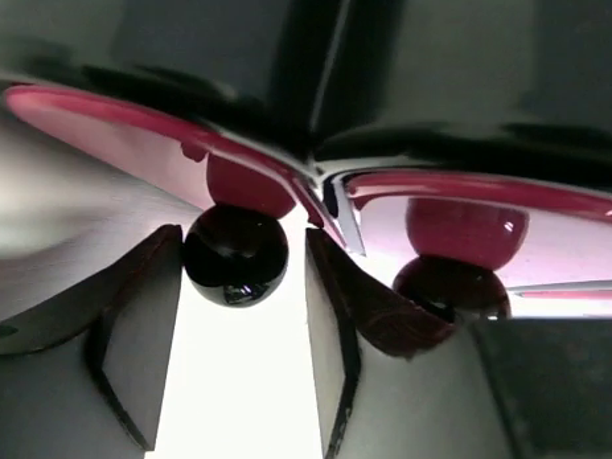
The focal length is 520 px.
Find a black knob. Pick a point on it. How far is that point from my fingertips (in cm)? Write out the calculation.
Where the fingertips would meet: pixel (242, 238), depth ≈ 14.9 cm
Black knob: pixel (237, 246), depth ≈ 13.8 cm
Forward = object depth - fingertip depth = 13.8 - 14.9 = -1.1 cm
Right of the fingertips ≈ -0.1 cm
Down from the fingertips ≈ 0.1 cm
Total distance = √(forward² + right² + down²) = √((-1.1)² + (-0.1)² + 0.1²) = 1.1 cm
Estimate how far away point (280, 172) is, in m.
0.08
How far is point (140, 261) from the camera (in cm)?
11.2
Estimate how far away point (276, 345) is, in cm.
40.9
